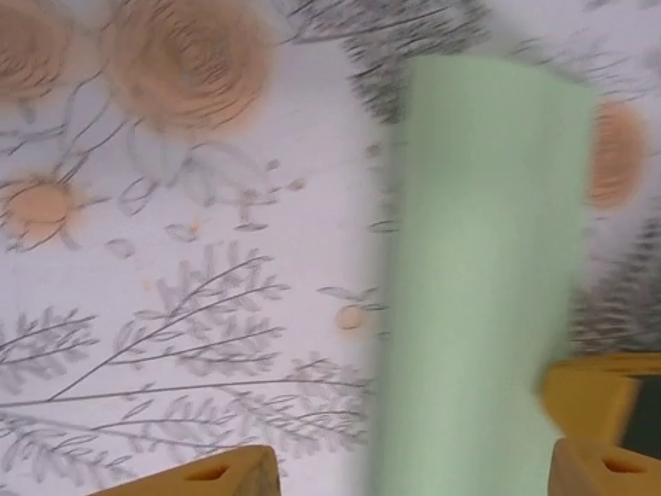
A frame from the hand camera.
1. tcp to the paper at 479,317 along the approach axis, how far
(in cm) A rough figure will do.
Approx. 10 cm
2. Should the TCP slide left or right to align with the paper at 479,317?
Right
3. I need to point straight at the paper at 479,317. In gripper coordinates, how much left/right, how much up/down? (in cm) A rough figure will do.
Right 2 cm and down 3 cm
